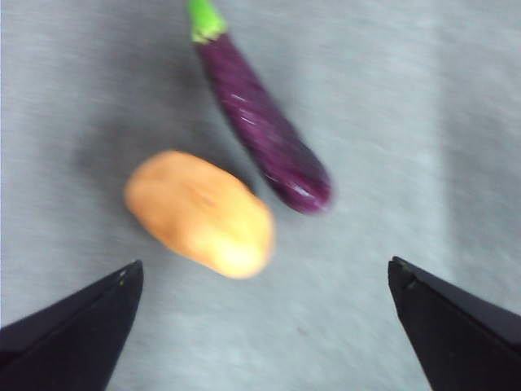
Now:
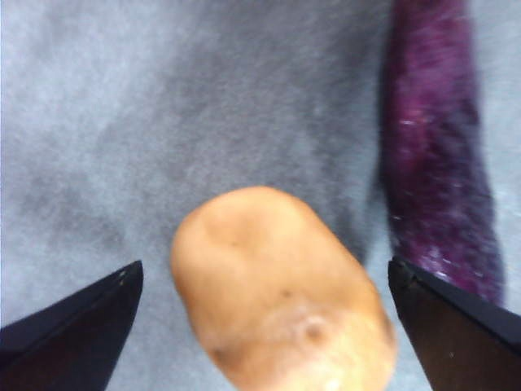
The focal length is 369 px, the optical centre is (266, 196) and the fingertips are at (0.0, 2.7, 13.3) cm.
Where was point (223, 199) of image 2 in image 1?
[147, 162]
